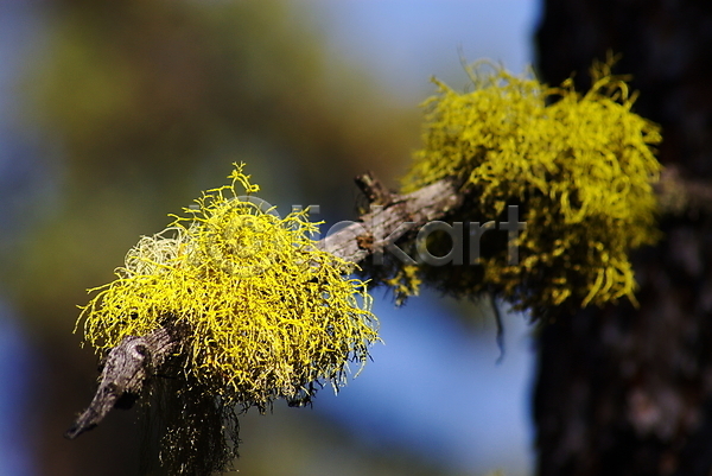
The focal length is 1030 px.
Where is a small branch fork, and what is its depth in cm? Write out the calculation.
Pixel: (350, 248)
Edges: (65, 433), (668, 167)
Apparent size = √((668 − 65)² + (433 − 167)²) = 659 px
True size ≈ 16.8 cm
Depth = focal length × true size ÷ apparent size = 1030 × 16.8 ÷ 659 = 26.3 cm
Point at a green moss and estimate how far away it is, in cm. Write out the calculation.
Pixel: (547, 183)
Edges: (436, 81), (633, 299)
Apparent size = √((633 − 436)² + (299 − 81)²) = 294 px
True size ≈ 8.0 cm
Depth = focal length × true size ÷ apparent size = 1030 × 8.0 ÷ 294 = 28.0 cm
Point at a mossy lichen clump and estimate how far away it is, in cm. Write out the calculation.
Pixel: (241, 299)
Edges: (118, 271), (376, 335)
Apparent size = √((376 − 118)² + (335 − 271)²) = 266 px
True size ≈ 6.2 cm
Depth = focal length × true size ÷ apparent size = 1030 × 6.2 ÷ 266 = 24.0 cm
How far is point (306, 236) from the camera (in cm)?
24.8
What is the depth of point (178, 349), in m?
0.234
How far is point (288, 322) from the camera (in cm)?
23.5
